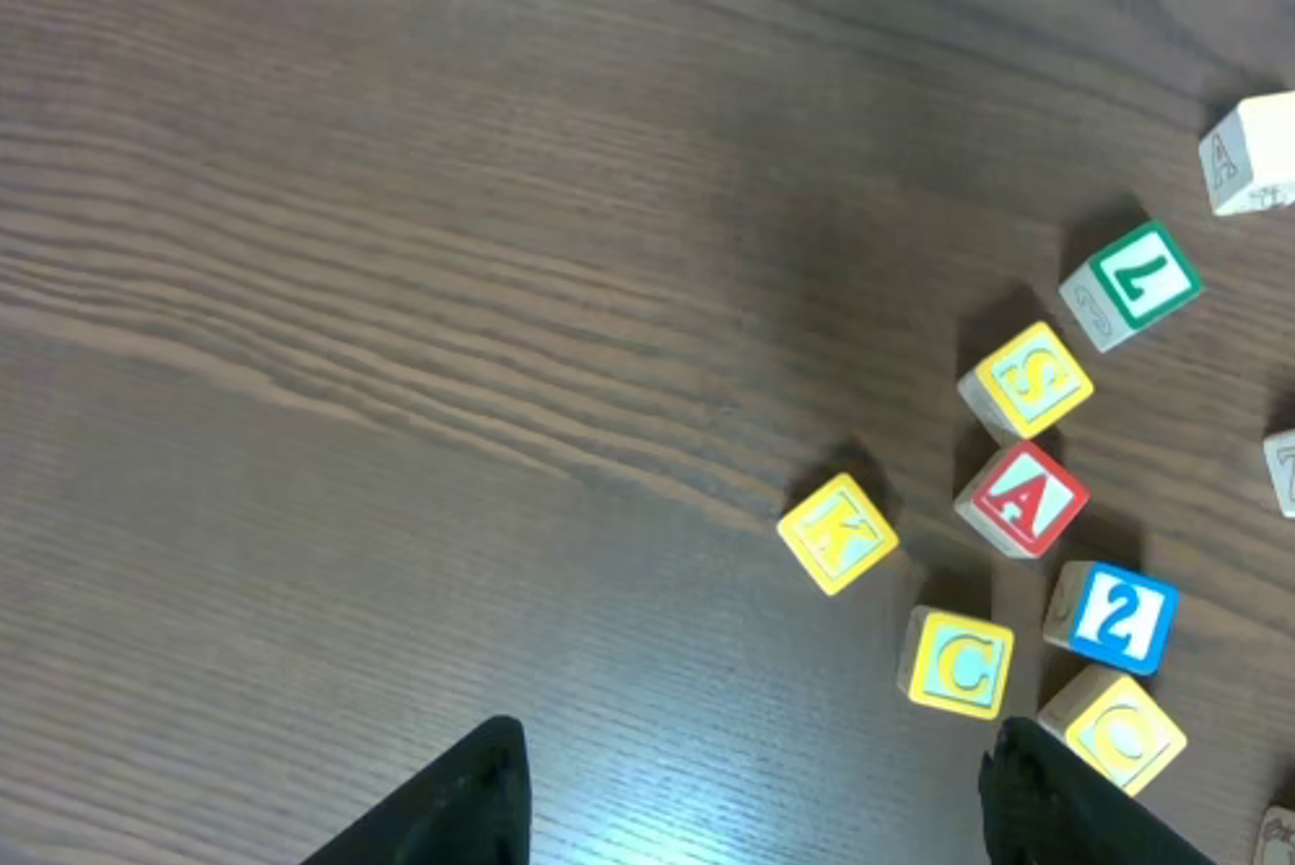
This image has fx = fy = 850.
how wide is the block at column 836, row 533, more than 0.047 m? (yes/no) no
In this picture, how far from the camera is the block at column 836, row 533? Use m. 0.279
